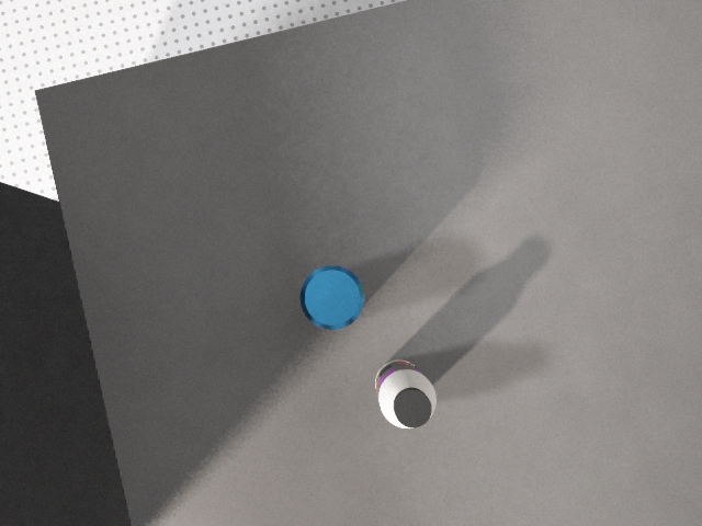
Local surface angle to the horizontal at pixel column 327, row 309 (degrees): 0
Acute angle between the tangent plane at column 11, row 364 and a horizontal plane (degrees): 90
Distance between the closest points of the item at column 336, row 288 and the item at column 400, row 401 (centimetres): 5.8
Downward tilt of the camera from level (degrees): 87
